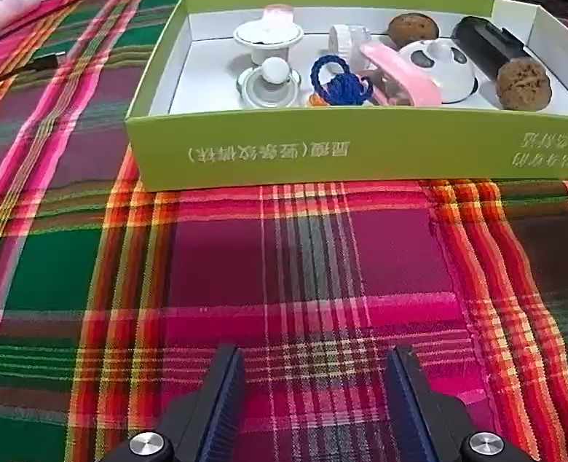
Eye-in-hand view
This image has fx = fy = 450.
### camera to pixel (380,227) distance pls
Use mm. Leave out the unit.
161

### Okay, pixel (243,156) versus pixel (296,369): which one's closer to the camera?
pixel (296,369)

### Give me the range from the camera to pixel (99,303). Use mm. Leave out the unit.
144

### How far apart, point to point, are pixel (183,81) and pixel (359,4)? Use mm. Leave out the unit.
119

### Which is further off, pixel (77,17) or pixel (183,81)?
pixel (77,17)

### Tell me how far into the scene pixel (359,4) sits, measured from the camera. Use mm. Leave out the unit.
252

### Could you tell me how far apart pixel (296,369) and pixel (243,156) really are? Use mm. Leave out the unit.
78

